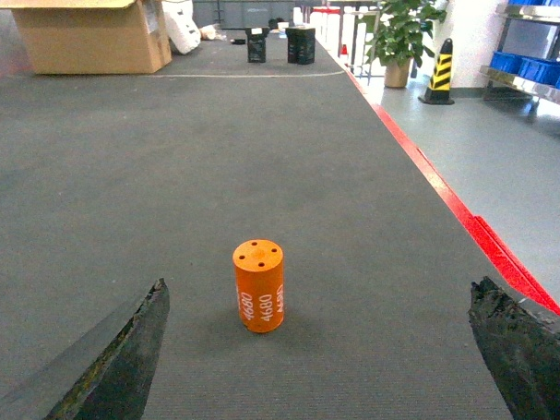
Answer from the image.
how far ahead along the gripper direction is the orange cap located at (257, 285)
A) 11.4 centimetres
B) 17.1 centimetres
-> B)
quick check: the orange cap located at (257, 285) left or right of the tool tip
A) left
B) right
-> A)
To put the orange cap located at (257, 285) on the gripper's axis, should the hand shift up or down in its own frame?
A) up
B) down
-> B)
